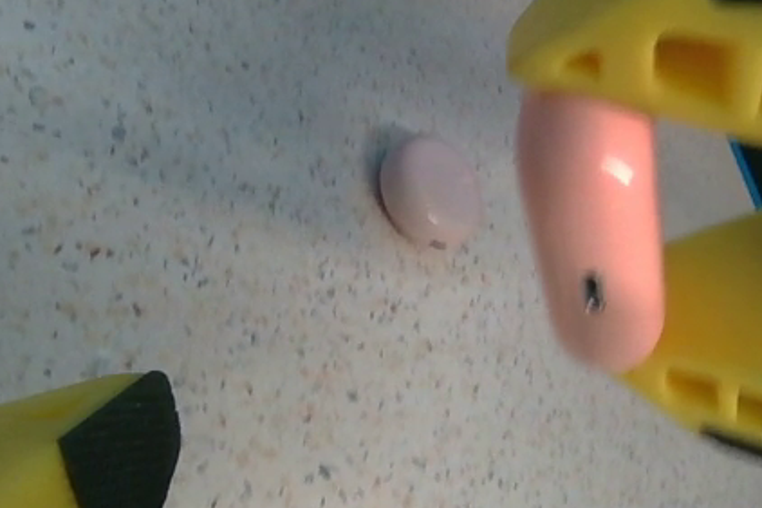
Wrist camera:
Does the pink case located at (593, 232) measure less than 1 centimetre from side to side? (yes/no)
No.
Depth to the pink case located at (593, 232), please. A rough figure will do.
About 11 centimetres.
